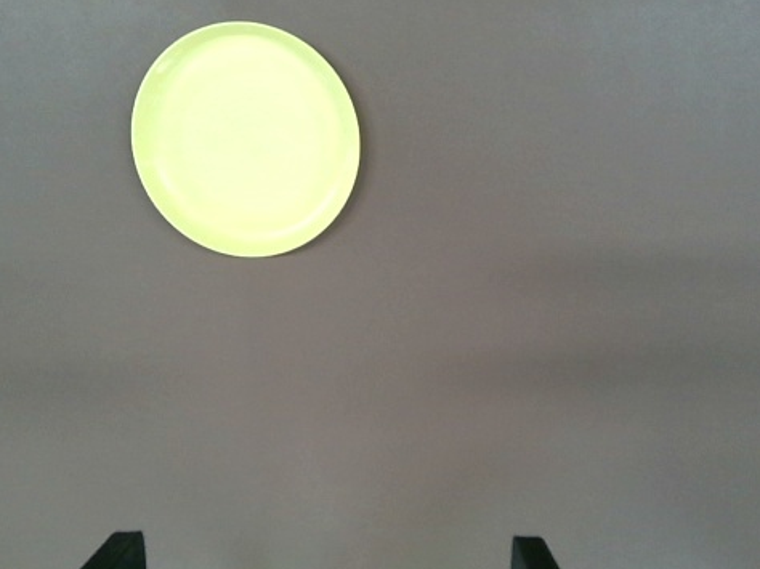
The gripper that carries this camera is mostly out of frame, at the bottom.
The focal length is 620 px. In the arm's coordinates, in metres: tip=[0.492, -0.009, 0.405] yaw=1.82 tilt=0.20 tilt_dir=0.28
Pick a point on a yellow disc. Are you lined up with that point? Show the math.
Yellow disc: pixel (246, 138)
Where the gripper would land: (355, 253)
Offset right in the picture ~ -0.088 m
Offset up in the picture ~ 0.099 m
Picture right, in the arm's axes = (cos(yaw), sin(yaw)) = (cos(1.82), sin(1.82)) = (-0.247, 0.969)
Picture up, in the arm's axes = (-sin(yaw), cos(yaw)) = (-0.969, -0.247)
Move = offset right * picture right + offset up * picture up = -0.088 * (-0.247, 0.969) + 0.099 * (-0.969, -0.247) = (-0.074, -0.110) m
Target = tip + move = (0.492, -0.009) + (-0.074, -0.110) = (0.418, -0.119) m
Distance to move = sqrt((-0.074)**2 + (-0.110)**2) = 0.133 m
Lined up (within 0.02 m)? 0.133 >= 0.02, so no
